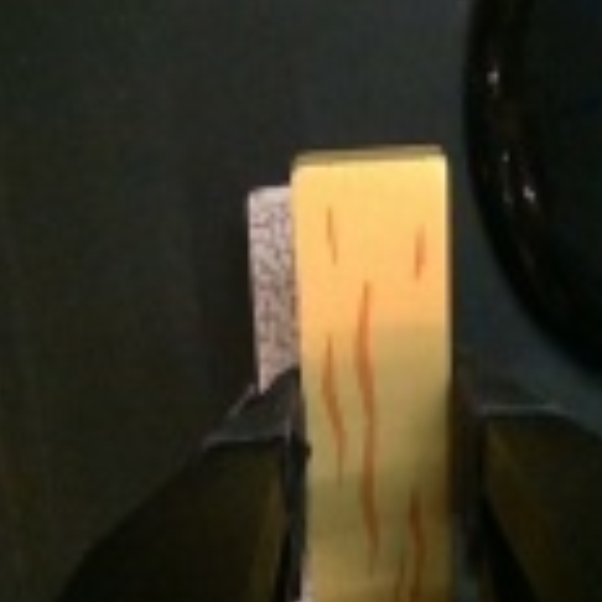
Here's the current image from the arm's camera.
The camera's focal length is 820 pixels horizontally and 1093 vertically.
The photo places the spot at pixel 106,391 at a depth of 20.1 cm.
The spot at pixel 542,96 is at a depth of 18.6 cm.
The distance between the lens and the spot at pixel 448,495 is 12.9 cm.
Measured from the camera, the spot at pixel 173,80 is 20.0 cm away.
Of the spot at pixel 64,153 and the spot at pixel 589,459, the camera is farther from the spot at pixel 64,153.
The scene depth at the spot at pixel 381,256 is 12.3 cm.
